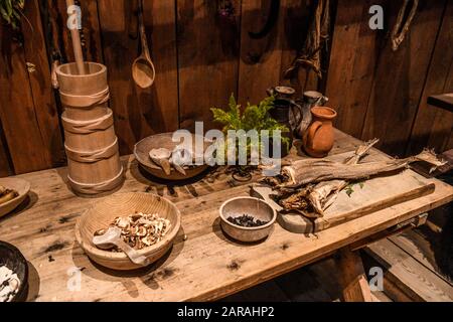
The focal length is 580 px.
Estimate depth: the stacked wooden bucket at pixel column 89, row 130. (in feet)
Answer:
6.5 feet
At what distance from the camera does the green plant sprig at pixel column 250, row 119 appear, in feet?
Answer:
7.2 feet
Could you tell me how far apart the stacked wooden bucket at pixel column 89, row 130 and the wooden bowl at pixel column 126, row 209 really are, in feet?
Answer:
1.0 feet
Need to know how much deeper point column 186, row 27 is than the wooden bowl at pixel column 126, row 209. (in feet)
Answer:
1.0 feet
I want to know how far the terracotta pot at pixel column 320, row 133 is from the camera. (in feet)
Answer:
7.7 feet
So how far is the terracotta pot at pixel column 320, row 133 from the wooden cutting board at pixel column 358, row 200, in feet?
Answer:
1.2 feet
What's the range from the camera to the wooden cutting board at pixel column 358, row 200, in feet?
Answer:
6.9 feet
